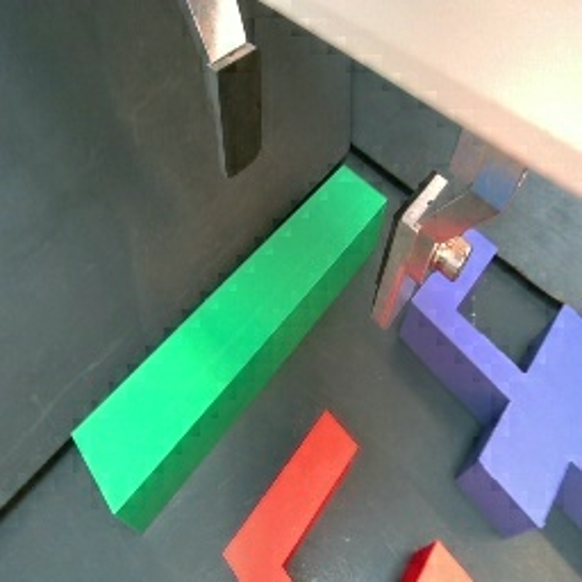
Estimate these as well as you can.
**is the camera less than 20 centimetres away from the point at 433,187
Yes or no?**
Yes

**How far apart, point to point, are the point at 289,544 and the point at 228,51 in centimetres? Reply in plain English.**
approx 16 centimetres

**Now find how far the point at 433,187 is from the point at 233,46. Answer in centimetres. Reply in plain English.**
Close to 10 centimetres.

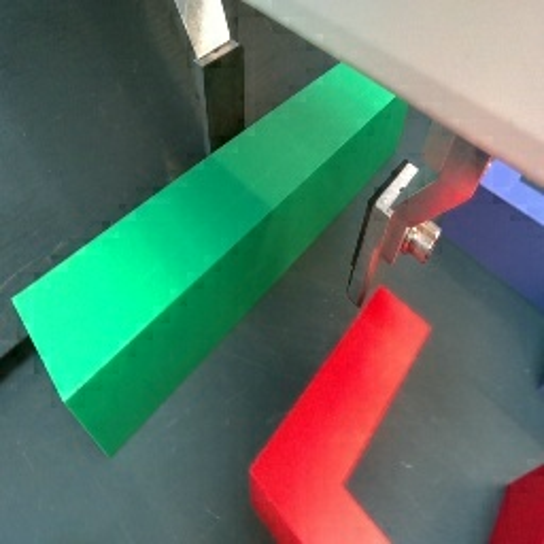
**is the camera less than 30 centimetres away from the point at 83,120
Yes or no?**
Yes

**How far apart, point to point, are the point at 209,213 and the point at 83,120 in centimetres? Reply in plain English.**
approx 7 centimetres

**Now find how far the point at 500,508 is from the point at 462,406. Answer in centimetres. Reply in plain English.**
Close to 3 centimetres.

